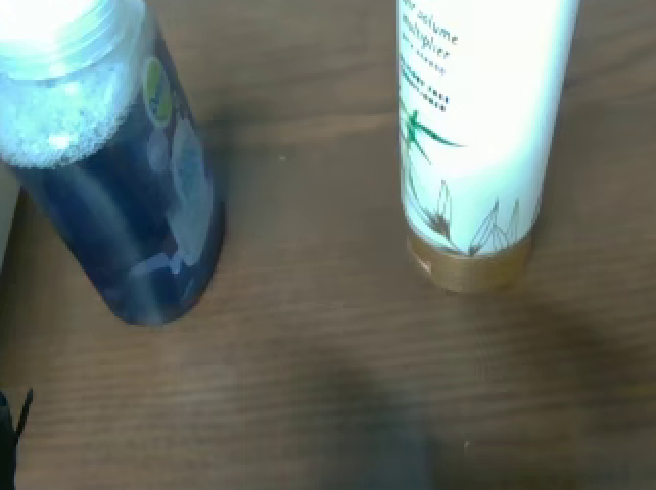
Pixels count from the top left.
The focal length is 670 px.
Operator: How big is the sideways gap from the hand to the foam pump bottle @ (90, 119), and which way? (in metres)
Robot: left: 0.071
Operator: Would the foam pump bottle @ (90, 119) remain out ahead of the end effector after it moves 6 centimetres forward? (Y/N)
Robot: Y
